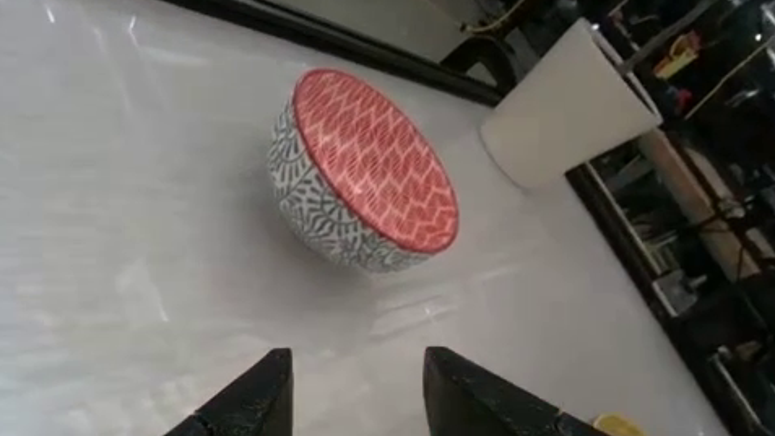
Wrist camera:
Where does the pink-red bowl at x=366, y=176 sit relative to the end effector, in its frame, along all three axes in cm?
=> Right 2.5 centimetres, up 0.1 centimetres, forward 24.9 centimetres.
